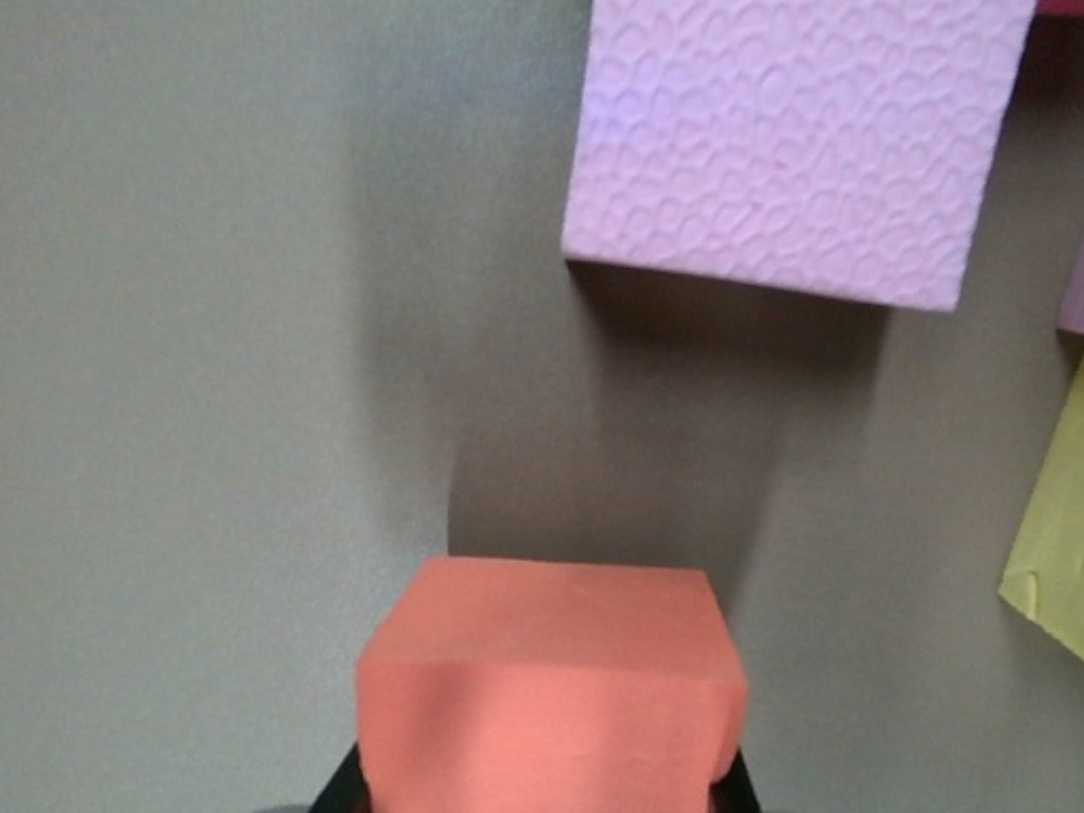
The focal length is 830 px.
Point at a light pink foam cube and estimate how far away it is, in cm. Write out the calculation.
Position in the image: (790, 122)
Edges: (586, 85), (995, 138)
Apparent size = sqrt((995 - 586)^2 + (138 - 85)^2) = 412 px
True size: about 5.7 cm
Depth = focal length * true size / apparent size = 830 * 5.7 / 412 = 11.5 cm
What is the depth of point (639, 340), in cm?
18.2
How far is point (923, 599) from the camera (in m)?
0.201
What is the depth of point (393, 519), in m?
0.193
